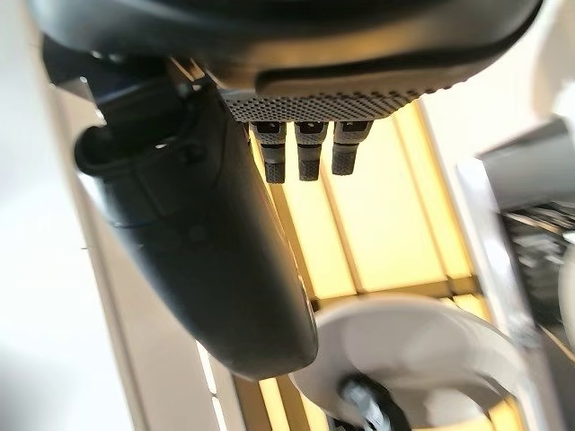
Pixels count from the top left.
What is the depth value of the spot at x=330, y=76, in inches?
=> ~2.0 inches.
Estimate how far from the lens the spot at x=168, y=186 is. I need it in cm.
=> ~5.0 centimetres.
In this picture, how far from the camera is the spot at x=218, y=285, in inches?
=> ~2.4 inches.
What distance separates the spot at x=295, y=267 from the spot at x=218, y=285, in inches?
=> ~1.0 inches.
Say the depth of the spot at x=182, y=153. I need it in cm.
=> ~4.9 centimetres.
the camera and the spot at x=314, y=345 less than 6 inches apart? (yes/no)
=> Yes.
